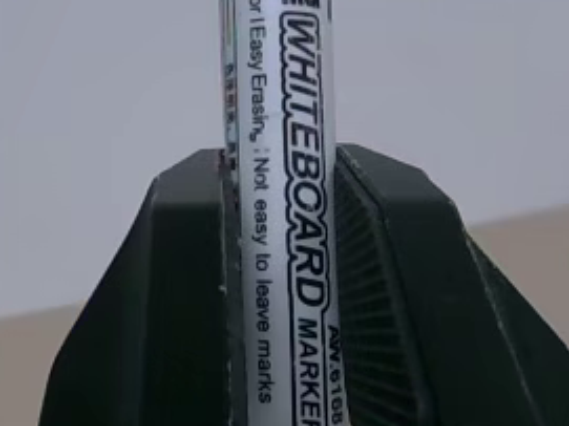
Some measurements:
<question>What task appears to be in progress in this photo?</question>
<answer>Gripping a whiteboard marker</answer>
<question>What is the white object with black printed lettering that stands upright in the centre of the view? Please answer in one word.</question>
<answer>Marker</answer>
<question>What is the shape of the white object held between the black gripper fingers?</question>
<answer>A long, thin cylinder</answer>
<question>How far is the spot near <276, 227> from where the picture was taken (cm)?</question>
<answer>approximately 9.2 cm</answer>
<question>How much distance separates the camera from pixel <345, 185> (cm)?</question>
<answer>approximately 9.0 cm</answer>
<question>From where this photo was taken, how far away is pixel <383, 315> (cm)?</question>
<answer>approximately 7.2 cm</answer>
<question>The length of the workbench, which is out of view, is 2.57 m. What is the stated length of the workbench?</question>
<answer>The stated length of the workbench is 2.57 m.</answer>
